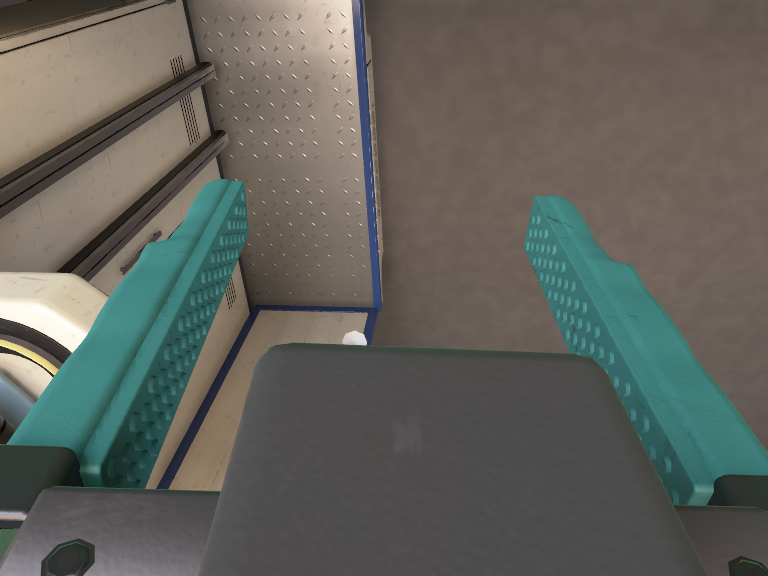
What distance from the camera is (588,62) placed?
1.25m

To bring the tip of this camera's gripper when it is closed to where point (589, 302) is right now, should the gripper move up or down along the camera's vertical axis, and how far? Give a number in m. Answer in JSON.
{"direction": "down", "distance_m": 0.024}

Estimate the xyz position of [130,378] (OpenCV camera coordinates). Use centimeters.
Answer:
(-4.0, 1.4, 9.2)

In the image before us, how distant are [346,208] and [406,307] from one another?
43.1 cm

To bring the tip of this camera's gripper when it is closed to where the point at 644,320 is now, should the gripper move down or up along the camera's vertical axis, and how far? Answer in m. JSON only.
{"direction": "down", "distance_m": 0.028}

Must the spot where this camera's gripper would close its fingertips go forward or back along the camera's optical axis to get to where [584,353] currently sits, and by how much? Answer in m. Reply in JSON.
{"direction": "back", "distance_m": 0.045}

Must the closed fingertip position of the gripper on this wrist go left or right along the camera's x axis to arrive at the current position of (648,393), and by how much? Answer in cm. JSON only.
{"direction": "right", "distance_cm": 4.3}

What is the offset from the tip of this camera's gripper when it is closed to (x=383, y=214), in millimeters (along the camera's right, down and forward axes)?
(-3, -169, 1335)

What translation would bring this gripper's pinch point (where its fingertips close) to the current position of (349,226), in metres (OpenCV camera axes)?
(-0.082, -0.122, 1.184)

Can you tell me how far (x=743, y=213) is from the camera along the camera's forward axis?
138.8cm

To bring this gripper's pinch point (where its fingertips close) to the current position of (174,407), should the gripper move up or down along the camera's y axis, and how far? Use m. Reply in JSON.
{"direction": "down", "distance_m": 0.043}

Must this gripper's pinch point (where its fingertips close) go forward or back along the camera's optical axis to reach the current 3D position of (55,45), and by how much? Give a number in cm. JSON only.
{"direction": "forward", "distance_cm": 58.5}

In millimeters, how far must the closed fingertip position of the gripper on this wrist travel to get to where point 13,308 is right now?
391

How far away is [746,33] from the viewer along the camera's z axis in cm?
118.2

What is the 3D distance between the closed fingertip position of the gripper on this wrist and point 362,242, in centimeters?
120.8

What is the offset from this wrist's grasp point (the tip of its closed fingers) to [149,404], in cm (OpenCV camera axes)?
(-3.9, 4.0, -7.4)

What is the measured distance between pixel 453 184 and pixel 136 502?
1.42m

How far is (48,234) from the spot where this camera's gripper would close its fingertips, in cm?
72.4

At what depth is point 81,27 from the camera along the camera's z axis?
809mm

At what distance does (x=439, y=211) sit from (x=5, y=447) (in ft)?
4.70
